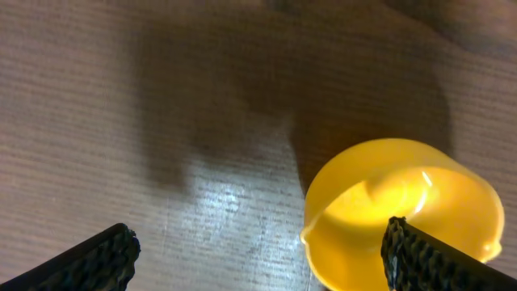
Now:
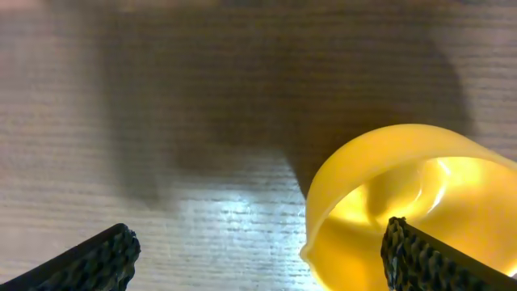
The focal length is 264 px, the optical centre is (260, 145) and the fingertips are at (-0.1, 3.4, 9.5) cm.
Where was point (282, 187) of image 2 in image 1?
[283, 179]
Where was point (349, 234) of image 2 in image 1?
[337, 230]
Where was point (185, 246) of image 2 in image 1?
[183, 220]
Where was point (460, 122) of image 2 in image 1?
[444, 146]
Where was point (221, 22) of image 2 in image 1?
[262, 22]
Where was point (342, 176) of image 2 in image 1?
[344, 175]
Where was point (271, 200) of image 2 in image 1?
[272, 189]
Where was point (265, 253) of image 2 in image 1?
[256, 237]
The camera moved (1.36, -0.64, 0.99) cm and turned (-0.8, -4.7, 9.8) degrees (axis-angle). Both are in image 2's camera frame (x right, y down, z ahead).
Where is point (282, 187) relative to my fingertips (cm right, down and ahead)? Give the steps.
Match in image 1: (283, 179)
Lens distortion: small
Without the rotation = (283, 179) rotated by (0.8, 4.7, -9.8) degrees = (310, 169)
Parallax in x = 310 − 282 = 28 px
Pixels from centre = 310 − 260 = 50 px
Depth = (focal length × move right − pixels from centre × move ahead) / parallax = (264 × 1.36 − 50 × 0.99) / 28 = (359.04 − 49.5) / 28 = 309.54 / 28 = 11.1 cm
Right of the camera = (x − centre x) × depth / focal length = (282 − 260) × 11.1 / 264 = 0.9 cm
Down from the camera = (y − centre y) × depth / focal length = (187 − 145) × 11.1 / 264 = 1.8 cm
Offset = (right, down, depth) − fingertips = (0.9, 1.8, 11.1) − (-0.1, 3.4, 9.5) = (1.0, -1.6, 1.6) cm
Between the fingers? no
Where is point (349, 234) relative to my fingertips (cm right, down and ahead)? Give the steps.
Match in image 1: (337, 230)
Lens distortion: small
Without the rotation = (337, 230) rotated by (0.8, 4.7, -9.8) degrees = (374, 212)
Parallax in x = 374 − 349 = 25 px
Pixels from centre = 374 − 260 = 114 px
Depth = (focal length × move right − pixels from centre × move ahead) / parallax = (264 × 1.36 − 114 × 0.99) / 25 = (359.04 − 112.86) / 25 = 246.18 / 25 = 9.8 cm
Right of the camera = (x − centre x) × depth / focal length = (349 − 260) × 9.8 / 264 = 3.3 cm
Down from the camera = (y − centre y) × depth / focal length = (234 − 145) × 9.8 / 264 = 3.3 cm
Offset = (right, down, depth) − fingertips = (3.3, 3.3, 9.8) − (-0.1, 3.4, 9.5) = (3.4, -0.1, 0.3) cm
Between the fingers? maybe
